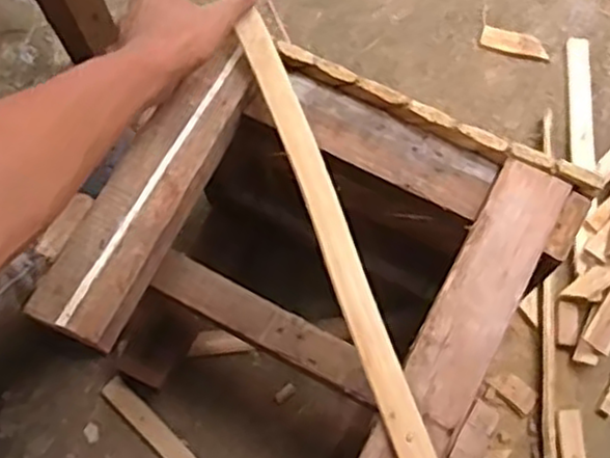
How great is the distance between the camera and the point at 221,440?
0.863 m

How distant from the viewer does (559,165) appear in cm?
58.4

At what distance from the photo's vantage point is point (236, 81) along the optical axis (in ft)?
2.045

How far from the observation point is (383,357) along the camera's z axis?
1.773 ft

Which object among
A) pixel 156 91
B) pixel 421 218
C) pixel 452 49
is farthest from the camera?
pixel 452 49

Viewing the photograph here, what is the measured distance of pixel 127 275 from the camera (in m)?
0.567

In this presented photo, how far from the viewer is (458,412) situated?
53.6 cm

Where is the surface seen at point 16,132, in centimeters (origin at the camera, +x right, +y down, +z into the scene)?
(-15.1, -5.1, 39.3)

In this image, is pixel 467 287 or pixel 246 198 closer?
pixel 467 287

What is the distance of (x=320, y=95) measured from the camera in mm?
637

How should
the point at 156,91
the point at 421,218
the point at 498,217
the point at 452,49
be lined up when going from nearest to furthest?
the point at 156,91 → the point at 498,217 → the point at 421,218 → the point at 452,49

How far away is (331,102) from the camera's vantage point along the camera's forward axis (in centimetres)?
63.6

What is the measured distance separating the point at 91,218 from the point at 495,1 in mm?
742

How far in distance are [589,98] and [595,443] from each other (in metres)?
0.464

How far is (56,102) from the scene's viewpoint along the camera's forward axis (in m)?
0.427

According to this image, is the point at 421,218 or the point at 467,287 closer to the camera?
the point at 467,287

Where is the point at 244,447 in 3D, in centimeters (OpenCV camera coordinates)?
(-6.9, 25.2, 86.2)

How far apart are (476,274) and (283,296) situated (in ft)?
1.172

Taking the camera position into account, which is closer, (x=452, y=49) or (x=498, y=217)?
(x=498, y=217)

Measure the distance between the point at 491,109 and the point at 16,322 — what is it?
68.3cm

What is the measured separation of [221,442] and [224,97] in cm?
43.4

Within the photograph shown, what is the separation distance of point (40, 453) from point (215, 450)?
0.649 ft

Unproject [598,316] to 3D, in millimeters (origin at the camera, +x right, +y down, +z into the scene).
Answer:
(358, 106, 880)
